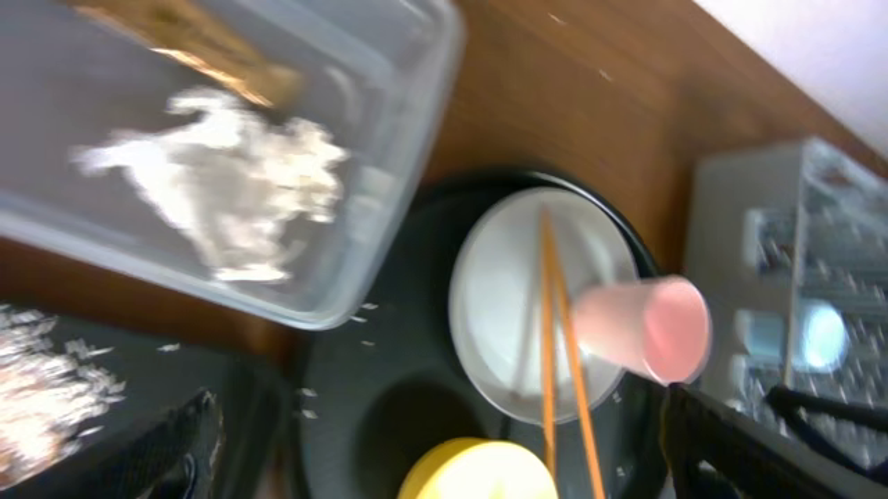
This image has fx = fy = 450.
Can you tell how far the round black tray at x=390, y=401 is from the camera? Tell me briefly.
Close to 12.6 inches.

Compute the distance along the gripper's forward axis from the finger tips to the yellow bowl at x=473, y=469. Tell me briefly.
Estimated 5.3 inches.

To line the hand up with the yellow bowl at x=473, y=469, how far left or right, and how far up or down? Tell me briefly.
Move 0.8 inches right and 7.5 inches down to align with the yellow bowl at x=473, y=469.

Q: lateral offset of the round black tray at x=390, y=401 from the end effector's fingertips. Tell me briefly.
1.5 inches left, roughly.

